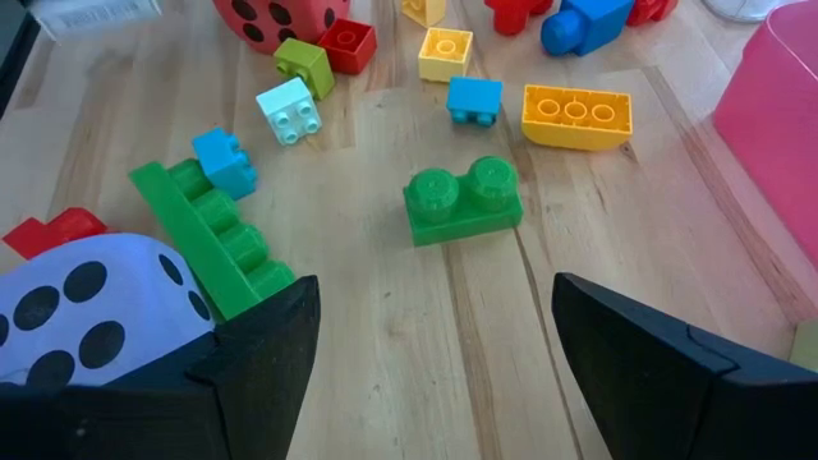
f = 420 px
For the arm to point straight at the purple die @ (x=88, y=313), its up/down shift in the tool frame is 2.8 cm down.
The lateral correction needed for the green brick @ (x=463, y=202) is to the right.
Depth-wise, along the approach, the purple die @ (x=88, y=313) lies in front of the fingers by 3.8 cm.
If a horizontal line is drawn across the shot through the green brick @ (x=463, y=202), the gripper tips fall below it.
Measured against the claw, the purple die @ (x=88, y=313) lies left.
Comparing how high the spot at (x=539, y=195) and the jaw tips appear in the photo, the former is higher.
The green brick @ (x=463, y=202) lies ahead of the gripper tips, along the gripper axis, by 12.2 cm.
